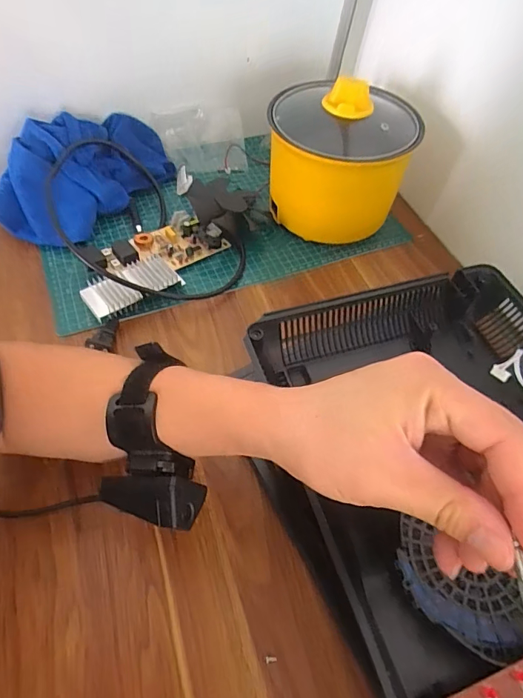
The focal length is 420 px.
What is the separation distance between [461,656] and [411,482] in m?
0.172

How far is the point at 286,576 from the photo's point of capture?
0.320 m

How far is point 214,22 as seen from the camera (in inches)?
19.04

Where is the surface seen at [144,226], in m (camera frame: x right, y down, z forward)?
(-0.150, -0.157, 0.538)

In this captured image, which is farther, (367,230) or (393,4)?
(393,4)

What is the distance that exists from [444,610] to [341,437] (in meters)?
0.189

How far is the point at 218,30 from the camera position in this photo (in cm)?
50.3

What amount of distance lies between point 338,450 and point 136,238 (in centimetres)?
39.9

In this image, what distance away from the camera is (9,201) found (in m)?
0.511

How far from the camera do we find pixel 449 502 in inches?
6.89

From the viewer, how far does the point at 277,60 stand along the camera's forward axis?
24.23 inches

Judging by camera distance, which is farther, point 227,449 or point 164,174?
point 164,174

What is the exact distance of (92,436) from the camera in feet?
0.940

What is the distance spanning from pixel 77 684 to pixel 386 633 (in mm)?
206

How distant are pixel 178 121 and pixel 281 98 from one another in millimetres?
167

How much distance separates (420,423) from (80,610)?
0.277 meters

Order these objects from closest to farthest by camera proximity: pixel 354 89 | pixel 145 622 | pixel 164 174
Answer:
pixel 145 622, pixel 354 89, pixel 164 174

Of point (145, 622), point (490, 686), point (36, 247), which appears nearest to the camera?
point (490, 686)

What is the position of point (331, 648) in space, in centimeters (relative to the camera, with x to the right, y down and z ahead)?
(4.9, 20.8, 29.3)

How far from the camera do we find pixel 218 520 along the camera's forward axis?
33.9 cm

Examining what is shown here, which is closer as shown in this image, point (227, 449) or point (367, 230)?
point (227, 449)

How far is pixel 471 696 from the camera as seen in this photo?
0.765 ft

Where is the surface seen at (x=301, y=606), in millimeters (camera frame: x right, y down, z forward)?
(30, 188, 308)
